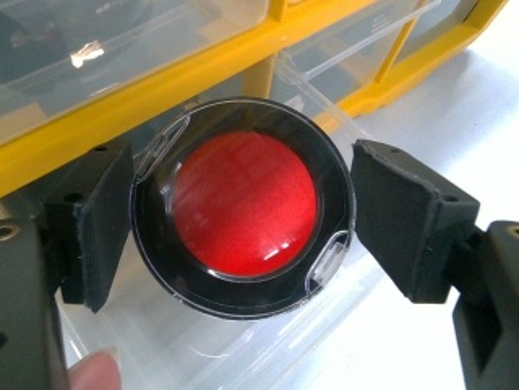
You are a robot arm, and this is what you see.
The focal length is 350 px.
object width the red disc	3.7 cm.
